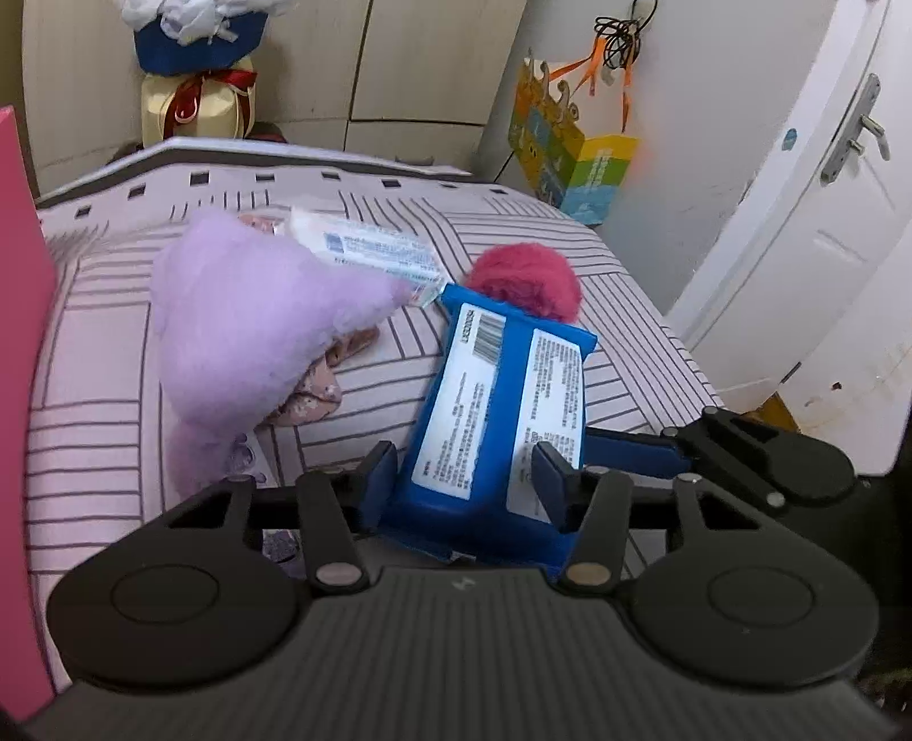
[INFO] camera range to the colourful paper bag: 57.5 cm
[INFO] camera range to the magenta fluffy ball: 21.0 cm
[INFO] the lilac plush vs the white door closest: the lilac plush
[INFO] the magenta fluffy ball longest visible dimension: 6.0 cm
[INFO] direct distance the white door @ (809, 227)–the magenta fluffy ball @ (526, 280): 68.0 cm
